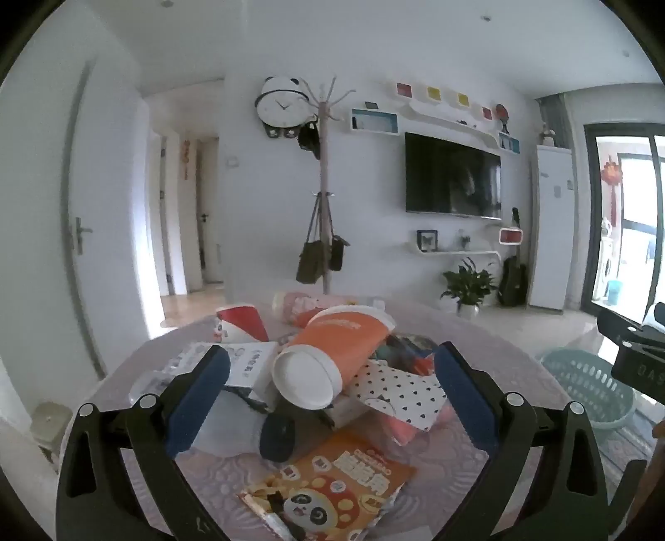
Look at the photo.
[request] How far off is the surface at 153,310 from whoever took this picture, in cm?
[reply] approximately 187cm
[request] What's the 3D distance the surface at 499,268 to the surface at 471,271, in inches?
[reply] approximately 21in
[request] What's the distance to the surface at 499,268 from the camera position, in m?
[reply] approximately 2.16m
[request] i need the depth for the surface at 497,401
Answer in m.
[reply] approximately 0.06m
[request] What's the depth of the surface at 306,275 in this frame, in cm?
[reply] approximately 151cm
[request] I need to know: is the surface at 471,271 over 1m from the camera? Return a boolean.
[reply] true
